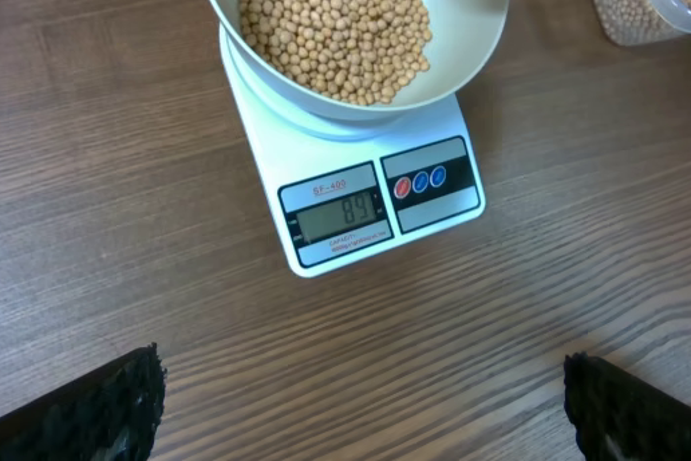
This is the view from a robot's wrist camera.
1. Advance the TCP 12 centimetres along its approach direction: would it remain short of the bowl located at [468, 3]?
yes
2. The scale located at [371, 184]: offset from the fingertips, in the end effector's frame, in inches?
left 0.1 inches, down 1.4 inches and forward 8.2 inches
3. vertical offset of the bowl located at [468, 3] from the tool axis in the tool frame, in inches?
up 3.0 inches
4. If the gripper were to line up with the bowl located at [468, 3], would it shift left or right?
right
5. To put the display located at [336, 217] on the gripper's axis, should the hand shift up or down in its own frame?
down
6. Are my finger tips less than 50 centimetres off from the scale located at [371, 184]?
yes
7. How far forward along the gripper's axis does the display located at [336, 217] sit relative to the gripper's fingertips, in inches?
7.5 inches
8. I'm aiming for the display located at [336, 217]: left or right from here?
left
